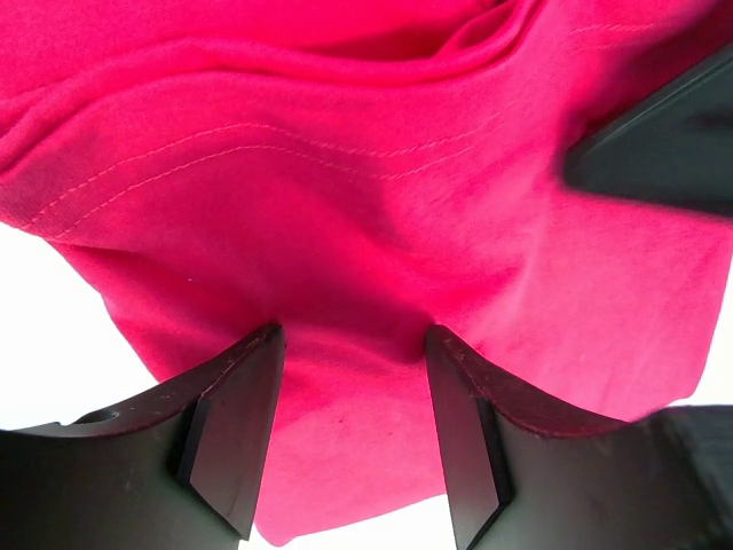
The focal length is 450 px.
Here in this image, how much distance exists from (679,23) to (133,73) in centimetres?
13.6

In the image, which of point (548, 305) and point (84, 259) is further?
point (548, 305)

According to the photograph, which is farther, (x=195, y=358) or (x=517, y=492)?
(x=195, y=358)

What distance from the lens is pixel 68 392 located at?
0.145 metres

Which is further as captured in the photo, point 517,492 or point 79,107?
point 79,107

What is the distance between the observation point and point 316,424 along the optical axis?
6.73 inches

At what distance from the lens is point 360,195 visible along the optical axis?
0.402ft

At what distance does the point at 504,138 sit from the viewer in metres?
0.123

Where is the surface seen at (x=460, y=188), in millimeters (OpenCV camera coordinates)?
(26, -26, 126)

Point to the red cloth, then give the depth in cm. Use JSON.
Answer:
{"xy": [378, 172], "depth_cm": 11.7}

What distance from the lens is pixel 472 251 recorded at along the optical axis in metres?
0.138

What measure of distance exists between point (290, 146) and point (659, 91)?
0.304 ft

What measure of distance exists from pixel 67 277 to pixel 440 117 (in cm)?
11.0

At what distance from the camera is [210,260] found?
4.89 inches

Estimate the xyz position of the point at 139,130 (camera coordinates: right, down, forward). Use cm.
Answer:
(-5.3, -3.5, 10.2)

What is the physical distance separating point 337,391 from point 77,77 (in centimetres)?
12.0

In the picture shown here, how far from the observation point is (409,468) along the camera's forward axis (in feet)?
0.632

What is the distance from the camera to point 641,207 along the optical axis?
152 mm
